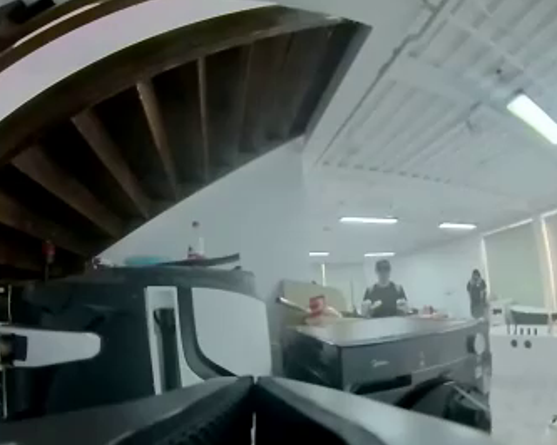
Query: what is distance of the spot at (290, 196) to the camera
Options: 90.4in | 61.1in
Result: 90.4in
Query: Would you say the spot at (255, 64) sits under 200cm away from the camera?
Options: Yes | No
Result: Yes
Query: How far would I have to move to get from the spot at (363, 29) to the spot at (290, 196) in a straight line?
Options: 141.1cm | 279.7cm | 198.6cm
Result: 141.1cm
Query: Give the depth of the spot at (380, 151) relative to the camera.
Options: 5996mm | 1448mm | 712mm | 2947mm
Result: 2947mm
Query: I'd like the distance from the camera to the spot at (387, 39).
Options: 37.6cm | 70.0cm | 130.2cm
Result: 130.2cm
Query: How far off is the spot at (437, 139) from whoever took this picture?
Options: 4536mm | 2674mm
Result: 2674mm
